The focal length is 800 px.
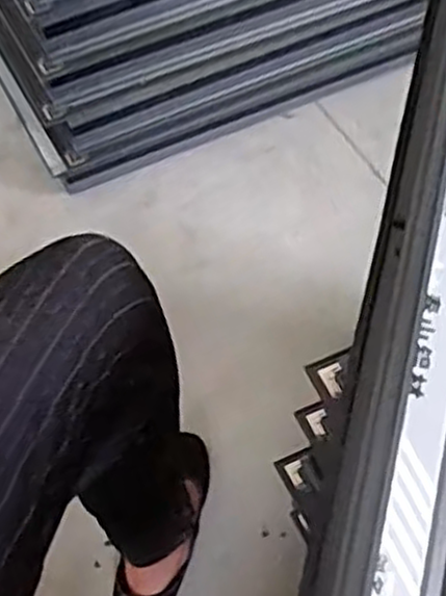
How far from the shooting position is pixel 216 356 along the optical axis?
1.08 m

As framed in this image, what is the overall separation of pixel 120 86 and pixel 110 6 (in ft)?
0.40

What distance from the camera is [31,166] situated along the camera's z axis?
1235mm

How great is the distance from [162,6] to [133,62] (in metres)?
0.08

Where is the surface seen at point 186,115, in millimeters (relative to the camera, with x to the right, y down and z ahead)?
(-51, -252, 1229)

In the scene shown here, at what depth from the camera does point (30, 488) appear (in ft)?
1.63

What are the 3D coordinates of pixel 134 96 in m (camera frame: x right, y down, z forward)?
(-0.118, -0.263, 1.160)

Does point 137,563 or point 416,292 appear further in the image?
point 137,563

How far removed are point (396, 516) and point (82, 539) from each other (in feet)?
2.06

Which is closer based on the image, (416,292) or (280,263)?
(416,292)

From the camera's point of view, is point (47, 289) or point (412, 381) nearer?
point (412, 381)

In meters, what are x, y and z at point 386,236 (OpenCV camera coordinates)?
(0.122, -0.043, 0.613)

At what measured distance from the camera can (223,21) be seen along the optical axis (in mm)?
1146

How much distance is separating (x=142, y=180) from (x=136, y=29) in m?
0.24

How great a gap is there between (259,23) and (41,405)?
2.680 feet

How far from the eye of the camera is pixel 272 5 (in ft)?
3.85

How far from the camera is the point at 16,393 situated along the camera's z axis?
1.651 feet

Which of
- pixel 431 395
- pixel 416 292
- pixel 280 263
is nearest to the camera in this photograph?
pixel 431 395

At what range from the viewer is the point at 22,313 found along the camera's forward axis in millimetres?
526

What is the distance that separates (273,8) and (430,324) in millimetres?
808

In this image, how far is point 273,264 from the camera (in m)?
1.16

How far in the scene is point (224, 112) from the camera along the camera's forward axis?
1.26 meters

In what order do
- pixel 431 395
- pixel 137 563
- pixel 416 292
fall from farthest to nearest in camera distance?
pixel 137 563 > pixel 416 292 > pixel 431 395
